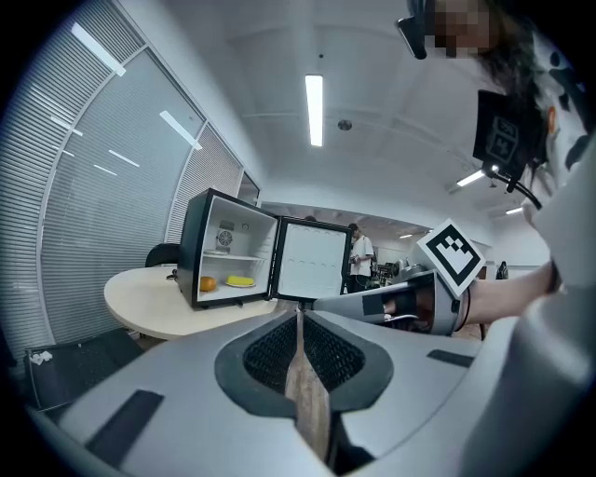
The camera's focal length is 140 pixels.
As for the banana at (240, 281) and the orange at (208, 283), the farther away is the banana.
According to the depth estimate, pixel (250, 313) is 550 mm from the camera.
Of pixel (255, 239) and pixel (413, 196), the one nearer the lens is pixel (255, 239).
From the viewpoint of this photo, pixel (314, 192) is 3006 mm away.
